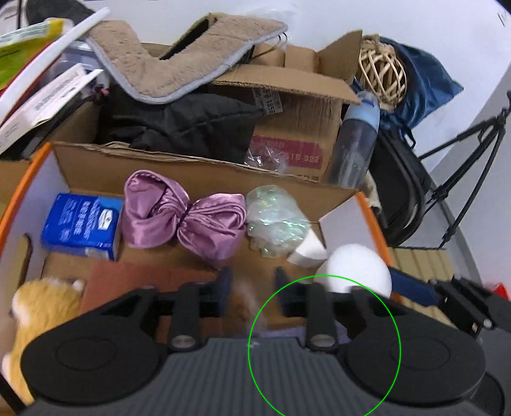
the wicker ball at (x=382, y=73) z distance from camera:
47 cm
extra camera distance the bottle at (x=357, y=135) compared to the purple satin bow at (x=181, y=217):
17 cm
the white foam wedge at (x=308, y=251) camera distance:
23 cm
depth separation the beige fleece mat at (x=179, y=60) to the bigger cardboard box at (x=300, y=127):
11 cm
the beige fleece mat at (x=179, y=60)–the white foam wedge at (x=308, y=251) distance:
27 cm
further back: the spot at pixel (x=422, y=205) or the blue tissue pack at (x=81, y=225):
The spot at pixel (x=422, y=205)
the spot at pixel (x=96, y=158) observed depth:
17 cm
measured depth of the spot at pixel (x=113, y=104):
22 cm
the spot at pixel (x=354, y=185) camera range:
36 cm
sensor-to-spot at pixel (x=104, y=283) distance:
13 cm
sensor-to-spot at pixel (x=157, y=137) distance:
21 cm
